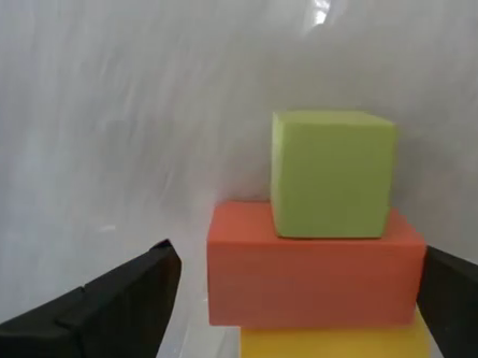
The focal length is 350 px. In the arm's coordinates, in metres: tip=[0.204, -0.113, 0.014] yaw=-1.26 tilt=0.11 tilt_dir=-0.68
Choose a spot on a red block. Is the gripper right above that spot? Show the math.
Red block: pixel (315, 268)
Going straight down, the gripper lands at: (296, 257)
Error right in the picture ≈ 0.002 m
Error up in the picture ≈ 0.004 m
Picture right, in the arm's axes = (cos(yaw), sin(yaw)) = (cos(-1.26), sin(-1.26)) = (0.306, -0.952)
Picture up, in the arm's axes = (-sin(yaw), cos(yaw)) = (0.952, 0.306)
Move = error right * picture right + error up * picture up = 0.002 * (0.306, -0.952) + 0.004 * (0.952, 0.306) = (0.004, -0.001) m
Goal = tip + move = (0.204, -0.113) + (0.004, -0.001) = (0.208, -0.114) m
Distance to move = sqrt(0.004^2 + (-0.001)^2) = 0.004 m
Lined up (within 0.02 m)? 0.004 < 0.02, so yes
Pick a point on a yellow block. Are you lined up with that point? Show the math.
Yellow block: pixel (331, 355)
Going straight down, the gripper lands at: (296, 257)
Error right in the picture ≈ 0.008 m
Error up in the picture ≈ -0.023 m
Picture right, in the arm's axes = (cos(yaw), sin(yaw)) = (cos(-1.26), sin(-1.26)) = (0.306, -0.952)
Picture up, in the arm's axes = (-sin(yaw), cos(yaw)) = (0.952, 0.306)
Move = error right * picture right + error up * picture up = 0.008 * (0.306, -0.952) + (-0.023) * (0.952, 0.306) = (-0.019, -0.015) m
Goal = tip + move = (0.204, -0.113) + (-0.019, -0.015) = (0.185, -0.128) m
Distance to move = sqrt((-0.019)^2 + (-0.015)^2) = 0.024 m
Lined up (within 0.02 m)? 0.024 >= 0.02, so no
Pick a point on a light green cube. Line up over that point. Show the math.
Light green cube: pixel (332, 171)
Going straight down, the gripper lands at: (296, 257)
Error right in the picture ≈ 0.006 m
Error up in the picture ≈ 0.031 m
Picture right, in the arm's axes = (cos(yaw), sin(yaw)) = (cos(-1.26), sin(-1.26)) = (0.306, -0.952)
Picture up, in the arm's axes = (-sin(yaw), cos(yaw)) = (0.952, 0.306)
Move = error right * picture right + error up * picture up = 0.006 * (0.306, -0.952) + 0.031 * (0.952, 0.306) = (0.031, 0.004) m
Goal = tip + move = (0.204, -0.113) + (0.031, 0.004) = (0.235, -0.109) m
Distance to move = sqrt(0.031^2 + 0.004^2) = 0.031 m
Lined up before the move (within 0.02 m)? 0.031 >= 0.02, so no
